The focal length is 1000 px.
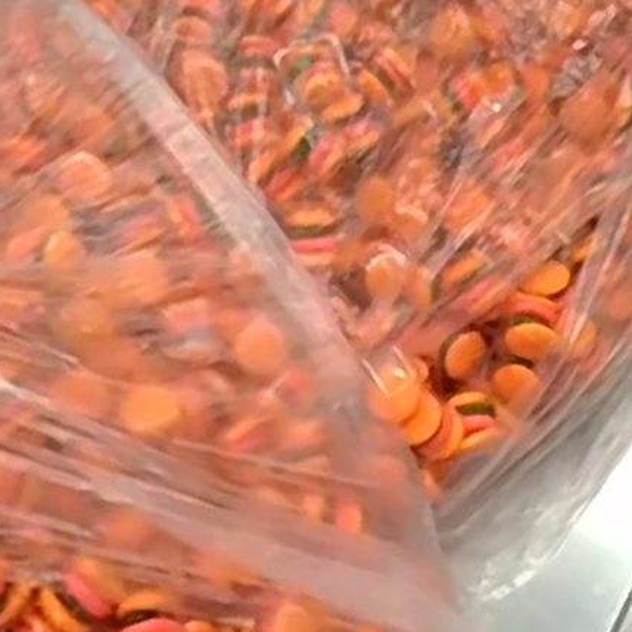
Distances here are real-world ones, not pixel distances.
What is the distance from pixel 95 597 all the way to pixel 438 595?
0.167 m

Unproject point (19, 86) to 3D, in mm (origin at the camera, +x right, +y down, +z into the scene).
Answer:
(-156, -122, 547)

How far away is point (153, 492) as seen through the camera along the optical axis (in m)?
0.458

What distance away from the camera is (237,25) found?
612 millimetres

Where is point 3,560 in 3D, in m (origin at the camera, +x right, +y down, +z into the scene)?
(-0.134, 0.105, 0.449)

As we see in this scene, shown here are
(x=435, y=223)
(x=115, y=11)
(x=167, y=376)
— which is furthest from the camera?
(x=115, y=11)

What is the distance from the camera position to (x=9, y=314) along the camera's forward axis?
457 millimetres

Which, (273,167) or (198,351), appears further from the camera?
(273,167)

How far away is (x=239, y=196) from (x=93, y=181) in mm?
75

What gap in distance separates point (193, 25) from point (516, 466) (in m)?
0.326

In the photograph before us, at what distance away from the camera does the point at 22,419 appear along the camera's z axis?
1.496 ft

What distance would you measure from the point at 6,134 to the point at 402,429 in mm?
259

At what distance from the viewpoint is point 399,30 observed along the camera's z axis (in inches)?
23.88

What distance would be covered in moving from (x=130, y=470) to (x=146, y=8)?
31.1cm

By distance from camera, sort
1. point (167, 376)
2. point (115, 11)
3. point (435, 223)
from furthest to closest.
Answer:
point (115, 11)
point (435, 223)
point (167, 376)

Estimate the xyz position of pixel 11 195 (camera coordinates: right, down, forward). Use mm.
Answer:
(-156, -63, 536)

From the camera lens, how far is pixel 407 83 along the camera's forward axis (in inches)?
23.13

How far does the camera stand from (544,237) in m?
0.550

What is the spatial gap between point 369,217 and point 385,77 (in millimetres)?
83

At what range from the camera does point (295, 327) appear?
1.734ft

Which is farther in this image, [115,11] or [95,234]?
[115,11]

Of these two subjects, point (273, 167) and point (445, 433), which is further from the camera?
point (273, 167)

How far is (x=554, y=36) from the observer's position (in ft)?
1.846
